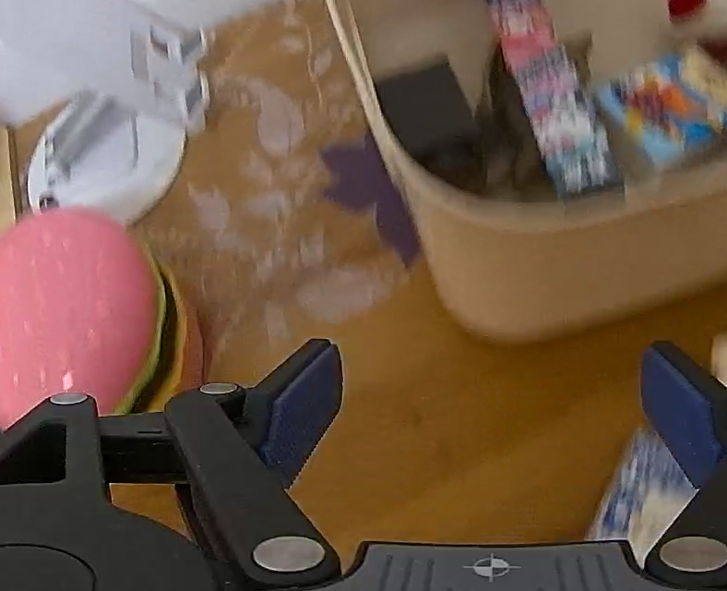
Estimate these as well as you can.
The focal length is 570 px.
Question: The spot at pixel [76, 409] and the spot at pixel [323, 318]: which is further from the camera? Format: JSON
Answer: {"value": "spot at pixel [323, 318]"}

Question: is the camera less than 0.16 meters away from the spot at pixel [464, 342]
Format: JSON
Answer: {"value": false}

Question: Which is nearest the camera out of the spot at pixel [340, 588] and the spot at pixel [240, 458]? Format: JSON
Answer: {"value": "spot at pixel [340, 588]"}

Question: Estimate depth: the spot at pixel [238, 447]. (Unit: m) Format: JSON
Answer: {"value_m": 0.086}

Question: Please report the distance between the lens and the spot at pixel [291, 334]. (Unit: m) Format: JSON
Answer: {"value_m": 0.257}

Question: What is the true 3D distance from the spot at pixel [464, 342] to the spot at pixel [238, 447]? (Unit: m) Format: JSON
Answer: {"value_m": 0.165}

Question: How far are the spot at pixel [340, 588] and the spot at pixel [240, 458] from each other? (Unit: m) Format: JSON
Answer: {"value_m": 0.030}

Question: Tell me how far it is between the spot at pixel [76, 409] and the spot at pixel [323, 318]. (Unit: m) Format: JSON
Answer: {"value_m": 0.165}

